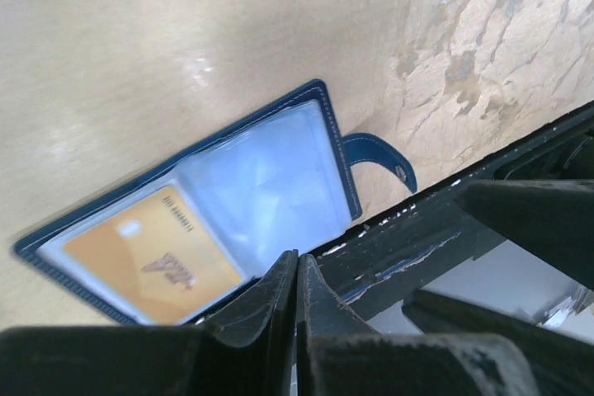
Suppose a robot drags the card holder near [174, 239] a little to the left. Relative to the image, is that away from the centre or toward the centre?
Answer: Away from the centre.
If the gripper is at the image centre, which way, right or left, must it move in the image to get away from the card holder near [174, 239]?
Answer: Right.
Which way should a virtual pan shift the view, left or right, so that the tan-gold credit card near [150, 251] drifts toward the centre?
Answer: Left.
